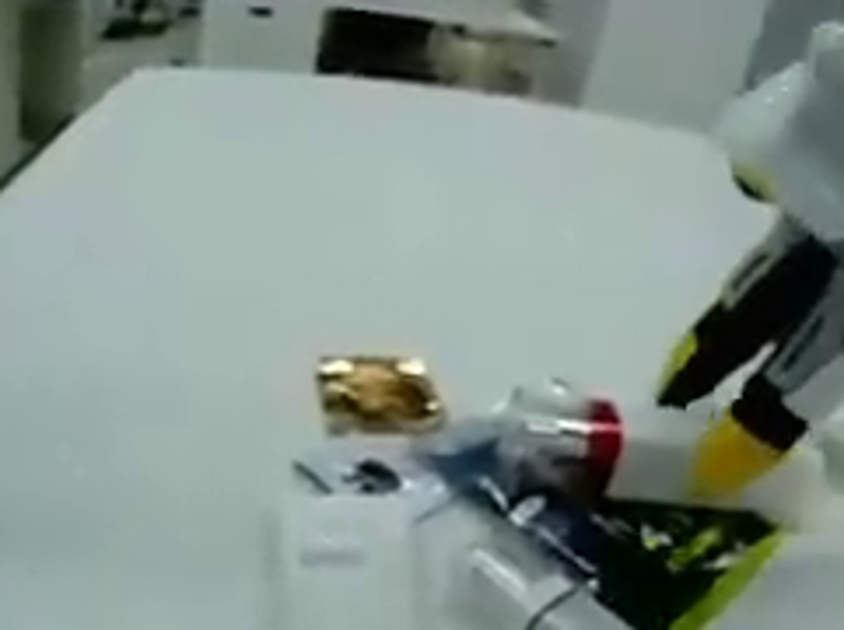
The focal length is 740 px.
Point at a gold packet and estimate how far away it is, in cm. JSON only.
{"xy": [372, 390], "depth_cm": 38.6}
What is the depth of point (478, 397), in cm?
40.4
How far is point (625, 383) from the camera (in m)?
0.453
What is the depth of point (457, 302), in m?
0.489
